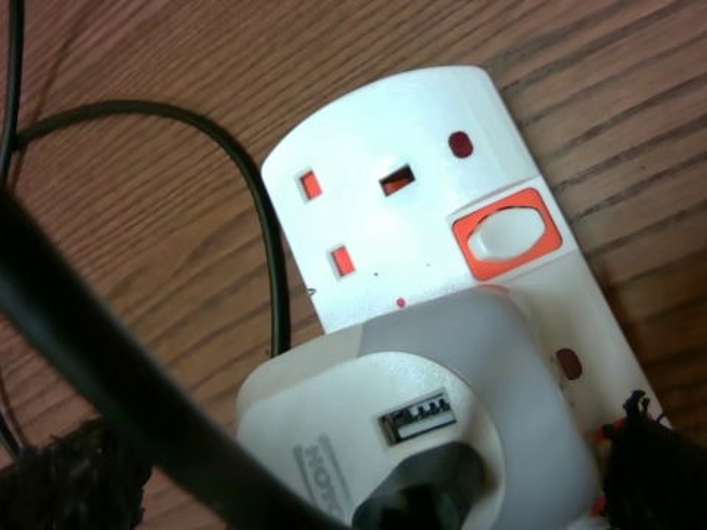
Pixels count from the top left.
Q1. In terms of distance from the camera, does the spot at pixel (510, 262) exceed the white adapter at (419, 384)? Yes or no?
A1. Yes

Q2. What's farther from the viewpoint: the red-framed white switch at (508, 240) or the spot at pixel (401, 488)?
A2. The red-framed white switch at (508, 240)

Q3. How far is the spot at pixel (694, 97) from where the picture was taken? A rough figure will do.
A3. 11 centimeters

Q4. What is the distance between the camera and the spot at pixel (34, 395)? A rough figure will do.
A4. 22 centimeters

